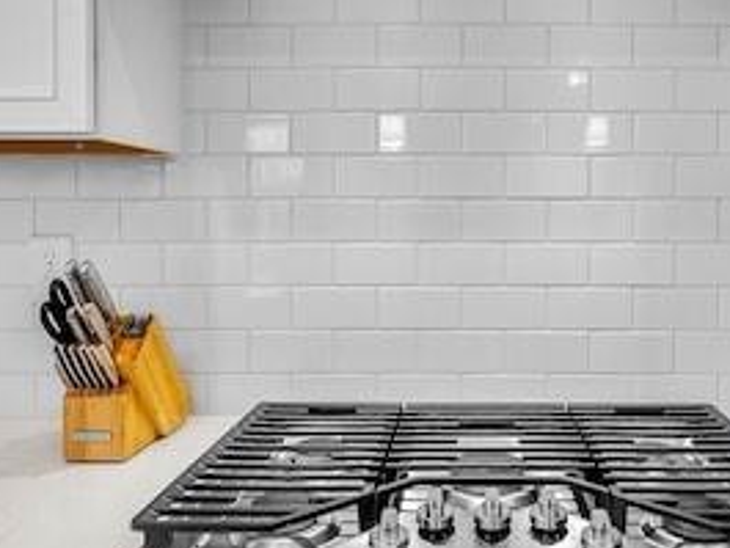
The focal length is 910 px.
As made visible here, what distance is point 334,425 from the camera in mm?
1578

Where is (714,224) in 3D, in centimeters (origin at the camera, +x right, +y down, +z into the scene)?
(67, -9, 166)

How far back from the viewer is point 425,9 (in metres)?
1.68

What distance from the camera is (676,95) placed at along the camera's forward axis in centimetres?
164

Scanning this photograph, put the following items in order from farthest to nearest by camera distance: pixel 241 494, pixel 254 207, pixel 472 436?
pixel 254 207 > pixel 472 436 > pixel 241 494

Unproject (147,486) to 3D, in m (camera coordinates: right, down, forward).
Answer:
(-0.32, 0.31, 1.42)

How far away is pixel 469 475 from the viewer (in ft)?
4.16

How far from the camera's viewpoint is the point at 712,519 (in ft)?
3.48

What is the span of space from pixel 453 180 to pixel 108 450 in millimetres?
755

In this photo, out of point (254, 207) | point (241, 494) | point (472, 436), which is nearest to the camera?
point (241, 494)

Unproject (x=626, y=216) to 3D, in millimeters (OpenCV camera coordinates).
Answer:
(499, -111, 1673)

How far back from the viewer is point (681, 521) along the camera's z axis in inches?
42.4

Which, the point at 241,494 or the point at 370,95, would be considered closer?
the point at 241,494

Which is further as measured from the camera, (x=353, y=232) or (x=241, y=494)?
(x=353, y=232)

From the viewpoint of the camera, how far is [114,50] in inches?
55.9

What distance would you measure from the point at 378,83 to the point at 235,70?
27 centimetres

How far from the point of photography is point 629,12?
164cm

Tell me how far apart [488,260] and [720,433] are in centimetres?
52

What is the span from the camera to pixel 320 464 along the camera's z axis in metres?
1.35

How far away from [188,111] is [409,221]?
0.47 meters

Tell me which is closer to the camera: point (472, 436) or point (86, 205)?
point (472, 436)

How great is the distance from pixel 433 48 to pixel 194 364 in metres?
0.76

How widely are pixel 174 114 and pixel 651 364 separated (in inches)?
39.8
